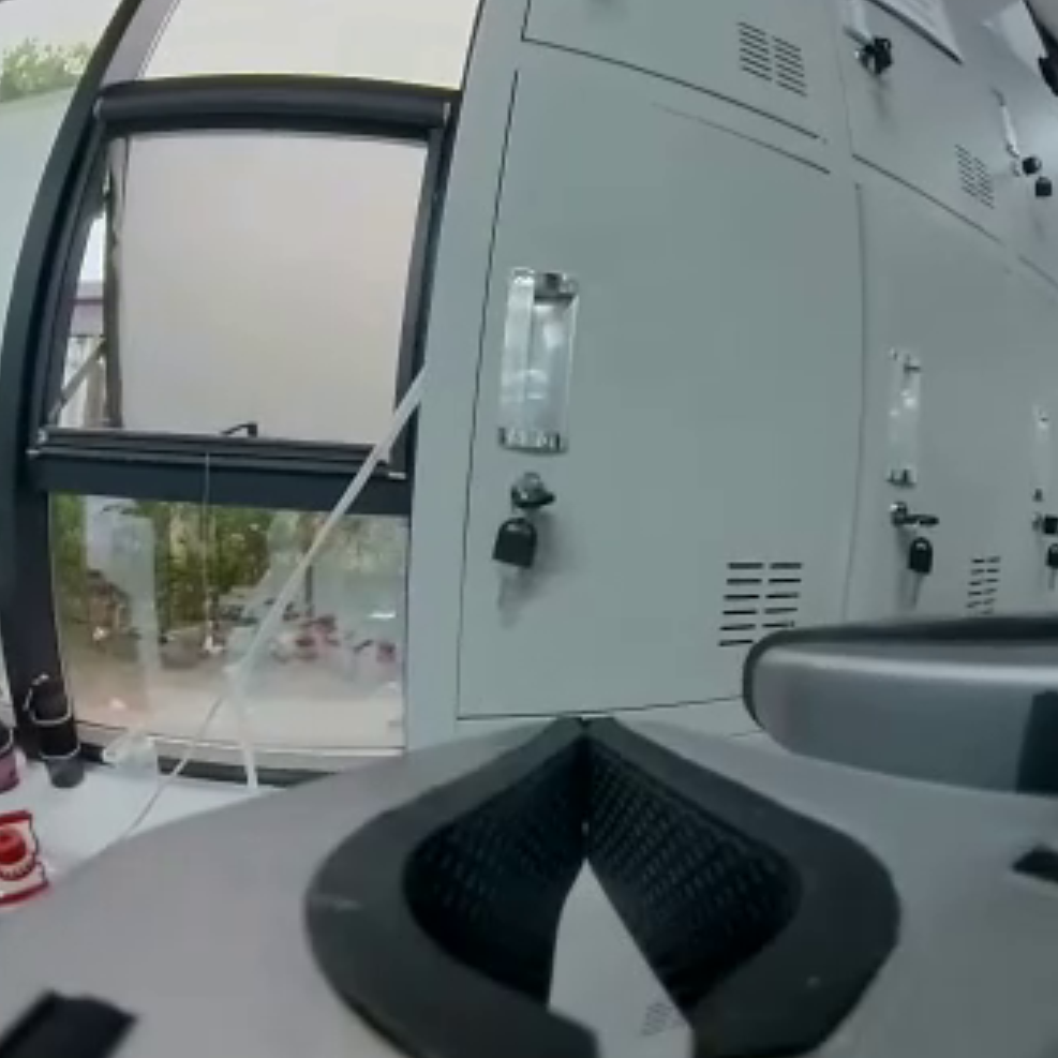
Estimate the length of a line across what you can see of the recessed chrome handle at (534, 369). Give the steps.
Real size: about 10.8 cm
Edge pixels: (527, 450), (544, 271)
Size in the image = sqrt((544 - 527)^2 + (450 - 271)^2) = 180 px
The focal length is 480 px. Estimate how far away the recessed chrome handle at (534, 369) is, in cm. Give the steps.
Distance = focal length * real size / size in the image = 480 * 10.8 / 180 = 28.8 cm
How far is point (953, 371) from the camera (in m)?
0.379
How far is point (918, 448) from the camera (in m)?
0.366
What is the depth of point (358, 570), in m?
1.035
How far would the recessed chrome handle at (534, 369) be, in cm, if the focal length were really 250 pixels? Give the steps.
Distance = focal length * real size / size in the image = 250 * 10.8 / 180 = 15.0 cm
